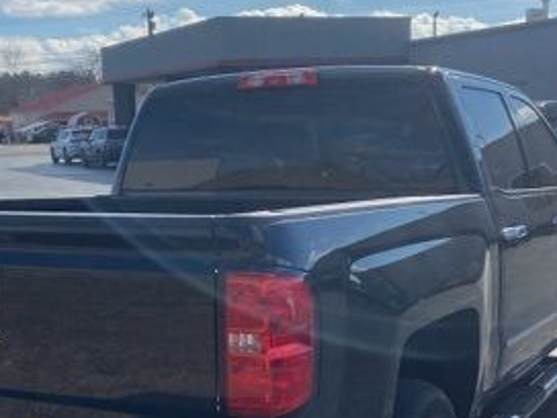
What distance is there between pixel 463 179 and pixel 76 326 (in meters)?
2.14

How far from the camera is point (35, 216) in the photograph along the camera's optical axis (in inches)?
122

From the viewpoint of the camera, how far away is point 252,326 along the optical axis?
2.81 m

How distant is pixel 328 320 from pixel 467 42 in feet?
132

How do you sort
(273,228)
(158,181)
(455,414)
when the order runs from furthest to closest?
(158,181)
(455,414)
(273,228)

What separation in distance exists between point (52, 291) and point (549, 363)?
3726 mm

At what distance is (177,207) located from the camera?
5.03 metres

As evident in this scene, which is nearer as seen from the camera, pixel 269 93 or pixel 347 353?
pixel 347 353

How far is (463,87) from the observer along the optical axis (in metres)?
4.96

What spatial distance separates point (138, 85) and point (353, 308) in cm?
5570

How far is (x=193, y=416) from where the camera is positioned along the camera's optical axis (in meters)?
2.89

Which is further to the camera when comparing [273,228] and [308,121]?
[308,121]

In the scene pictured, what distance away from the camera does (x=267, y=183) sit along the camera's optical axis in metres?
4.89

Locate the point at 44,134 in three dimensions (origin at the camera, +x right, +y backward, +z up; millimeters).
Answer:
(-17641, -79165, 5601)

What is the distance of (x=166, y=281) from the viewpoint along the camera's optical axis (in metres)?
2.89

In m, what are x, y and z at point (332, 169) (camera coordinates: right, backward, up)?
(0.24, -4.80, 0.18)

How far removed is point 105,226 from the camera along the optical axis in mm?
2968

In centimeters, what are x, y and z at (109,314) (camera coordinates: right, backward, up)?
(-48, -297, -30)

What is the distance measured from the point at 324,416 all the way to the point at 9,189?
28.6 m

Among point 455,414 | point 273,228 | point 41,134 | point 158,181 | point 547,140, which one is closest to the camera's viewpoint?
point 273,228

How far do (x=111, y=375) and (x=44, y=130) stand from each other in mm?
78904

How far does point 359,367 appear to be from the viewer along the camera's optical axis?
3.16m

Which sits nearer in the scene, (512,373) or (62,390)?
(62,390)
